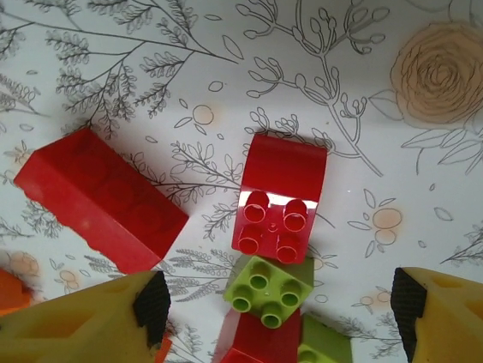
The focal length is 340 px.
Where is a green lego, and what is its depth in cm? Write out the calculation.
Position in the image: (270, 290)
Endpoints: (245, 264), (301, 304)
Span in the image = √((301 − 245)² + (304 − 264)²) = 69 px
Actual span ≈ 3.0 cm
Distance = focal length × actual span ÷ span in the image = 340 × 3.0 ÷ 69 = 14.8 cm
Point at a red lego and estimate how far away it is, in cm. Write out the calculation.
Position in the image: (283, 208)
Endpoints: (266, 257), (291, 141)
Span in the image = √((291 − 266)² + (257 − 141)²) = 119 px
Actual span ≈ 5.0 cm
Distance = focal length × actual span ÷ span in the image = 340 × 5.0 ÷ 119 = 14.3 cm
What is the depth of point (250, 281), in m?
0.144
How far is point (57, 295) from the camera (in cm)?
19.5
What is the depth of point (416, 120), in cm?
13.3
